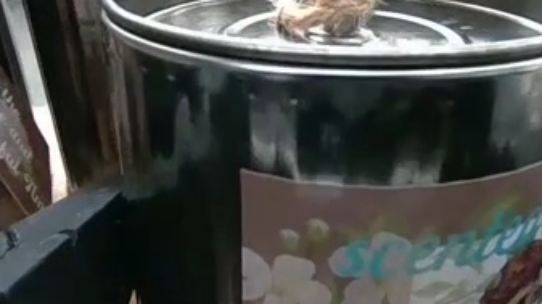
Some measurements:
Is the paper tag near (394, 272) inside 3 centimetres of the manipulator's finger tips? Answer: no
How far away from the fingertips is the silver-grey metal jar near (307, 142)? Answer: about 5.2 centimetres
